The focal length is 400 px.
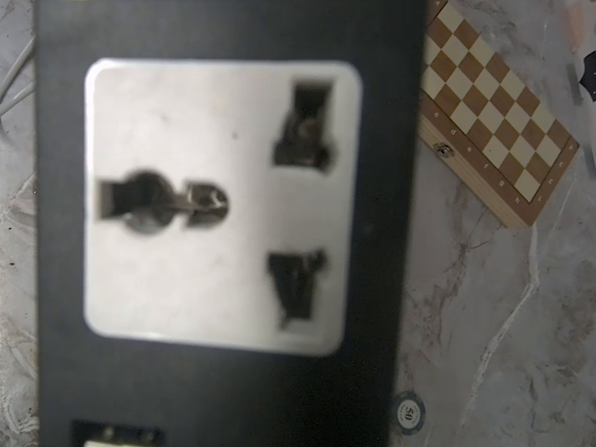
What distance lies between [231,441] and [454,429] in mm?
501

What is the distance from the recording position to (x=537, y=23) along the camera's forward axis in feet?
1.918

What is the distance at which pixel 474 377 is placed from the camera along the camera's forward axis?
502 mm

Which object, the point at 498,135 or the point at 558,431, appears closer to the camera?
the point at 498,135

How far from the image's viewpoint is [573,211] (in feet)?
1.904

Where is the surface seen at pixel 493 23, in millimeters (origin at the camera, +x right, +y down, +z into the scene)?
(232, -234, 556)

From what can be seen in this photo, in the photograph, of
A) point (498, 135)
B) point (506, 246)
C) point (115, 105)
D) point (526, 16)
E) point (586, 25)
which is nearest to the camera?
point (115, 105)

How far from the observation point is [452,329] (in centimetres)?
49.5

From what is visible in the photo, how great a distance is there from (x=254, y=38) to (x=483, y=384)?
0.532 metres

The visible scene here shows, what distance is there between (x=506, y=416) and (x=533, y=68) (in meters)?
0.390

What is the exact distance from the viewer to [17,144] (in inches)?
12.44

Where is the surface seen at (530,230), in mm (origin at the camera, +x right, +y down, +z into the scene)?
(261, 6, 550)

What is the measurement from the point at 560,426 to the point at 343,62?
0.614 m

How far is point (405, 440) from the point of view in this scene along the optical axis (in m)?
0.461

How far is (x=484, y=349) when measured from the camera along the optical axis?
51.0 cm

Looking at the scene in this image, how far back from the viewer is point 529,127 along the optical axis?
1.708 ft

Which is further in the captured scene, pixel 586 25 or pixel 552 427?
pixel 586 25

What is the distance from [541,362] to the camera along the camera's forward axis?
0.541 metres

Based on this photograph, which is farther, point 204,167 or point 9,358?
point 9,358

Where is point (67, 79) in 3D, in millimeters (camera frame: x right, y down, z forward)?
(-30, -17, 45)

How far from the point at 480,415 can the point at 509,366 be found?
0.062m

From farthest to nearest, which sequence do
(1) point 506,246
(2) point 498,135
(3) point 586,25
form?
(3) point 586,25
(1) point 506,246
(2) point 498,135

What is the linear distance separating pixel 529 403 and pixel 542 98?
0.340 meters
